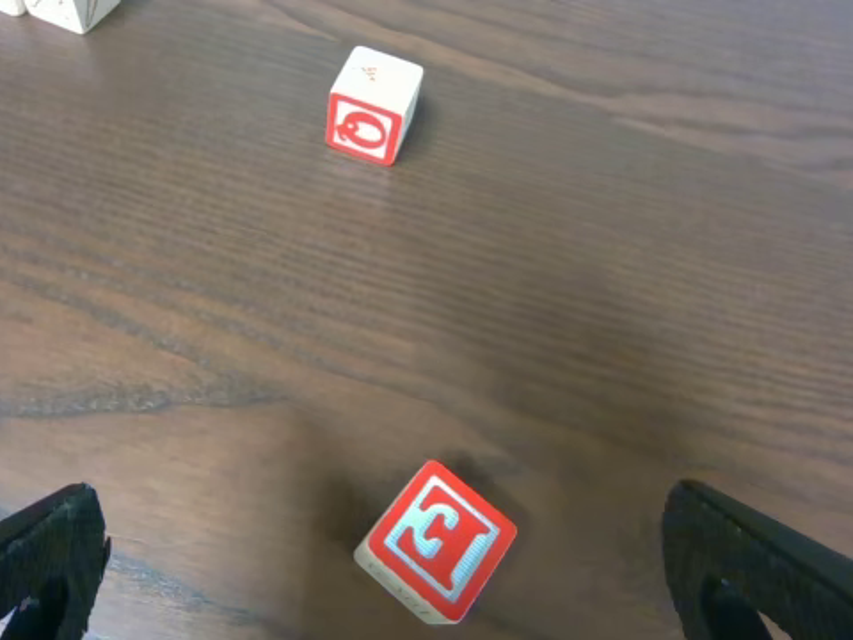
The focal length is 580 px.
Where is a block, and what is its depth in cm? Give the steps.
Pixel: (441, 536)
Opposite edges: (390, 507), (483, 584)
Apparent size = sqrt((483 - 390)**2 + (584 - 507)**2) = 121 px
Real size ~ 3.0 cm
Distance from the camera = focal length * real size / apparent size = 580 * 3.0 / 121 = 14.4 cm
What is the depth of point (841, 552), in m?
0.191
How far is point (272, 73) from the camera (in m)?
0.259
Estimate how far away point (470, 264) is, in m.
0.225
